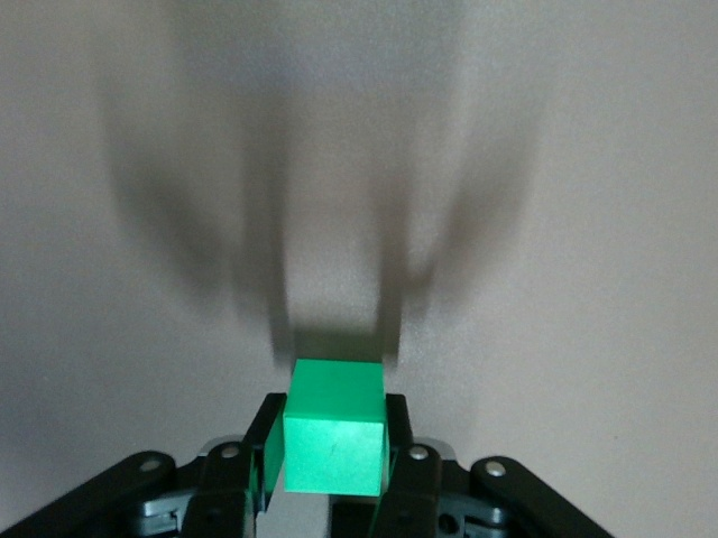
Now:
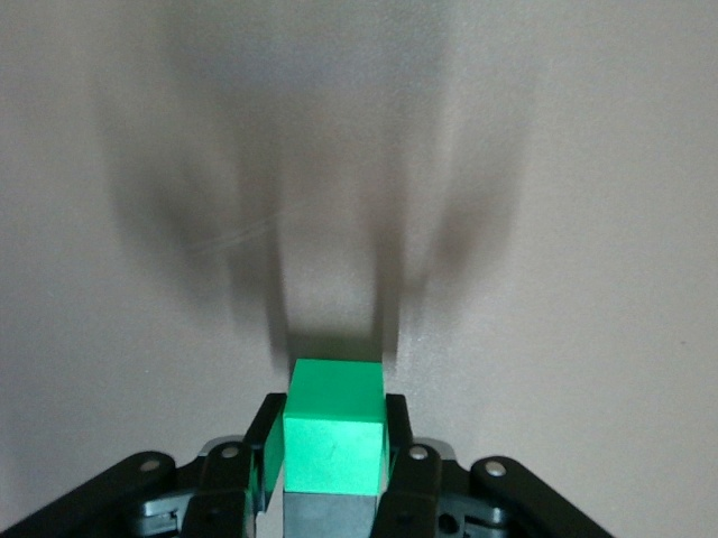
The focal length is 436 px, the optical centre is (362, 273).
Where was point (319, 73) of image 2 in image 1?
[290, 211]
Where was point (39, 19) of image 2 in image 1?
[40, 158]
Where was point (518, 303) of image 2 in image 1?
[468, 402]
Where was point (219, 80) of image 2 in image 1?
[200, 213]
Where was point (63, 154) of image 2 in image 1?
[59, 266]
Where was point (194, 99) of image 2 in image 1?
[178, 227]
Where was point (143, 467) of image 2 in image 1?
on the gripper
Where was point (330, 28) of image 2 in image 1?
[301, 176]
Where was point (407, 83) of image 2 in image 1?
[370, 223]
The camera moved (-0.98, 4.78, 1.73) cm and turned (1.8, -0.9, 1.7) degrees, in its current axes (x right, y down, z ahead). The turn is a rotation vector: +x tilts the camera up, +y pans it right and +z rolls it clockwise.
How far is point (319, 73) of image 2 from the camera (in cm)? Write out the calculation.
Same point in image 1: (290, 211)
Lens distortion: small
Without the rotation = (290, 211) rotated by (-1.8, 0.9, -1.7) degrees = (296, 227)
Disparity in y = 227 - 73 = 154 px
Pixels from centre = 227 - 273 = -46 px
Depth = (focal length × move down - pixels from centre × move ahead) / disparity = (436 × 4.78 - (-46) × 1.73) / 154 = (2084.08 - (-79.58)) / 154 = 2163.66 / 154 = 14.0 cm
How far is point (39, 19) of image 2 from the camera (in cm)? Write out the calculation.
Same point in image 1: (40, 158)
Lens distortion: small
Without the rotation = (40, 158) rotated by (-1.8, 0.9, -1.7) degrees = (50, 183)
Disparity in y = 183 - 19 = 164 px
Pixels from centre = 183 - 273 = -90 px
Depth = (focal length × move down - pixels from centre × move ahead) / disparity = (436 × 4.78 - (-90) × 1.73) / 164 = (2084.08 - (-155.7)) / 164 = 2239.78 / 164 = 13.7 cm
